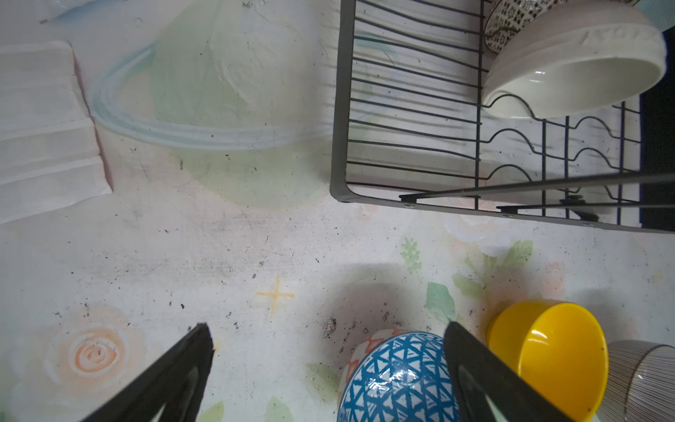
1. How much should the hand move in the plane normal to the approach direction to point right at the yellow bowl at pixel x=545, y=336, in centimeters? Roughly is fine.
Right 23 cm and down 14 cm.
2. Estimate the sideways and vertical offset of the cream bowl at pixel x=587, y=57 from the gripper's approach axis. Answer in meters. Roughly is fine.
Right 0.18 m and up 0.10 m.
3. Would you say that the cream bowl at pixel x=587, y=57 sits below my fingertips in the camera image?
No.
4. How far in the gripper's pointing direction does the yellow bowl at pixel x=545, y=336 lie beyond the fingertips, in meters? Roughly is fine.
~0.10 m.
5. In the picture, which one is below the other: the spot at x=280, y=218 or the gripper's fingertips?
The gripper's fingertips.
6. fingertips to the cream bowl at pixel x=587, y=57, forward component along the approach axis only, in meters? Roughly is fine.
~0.12 m.
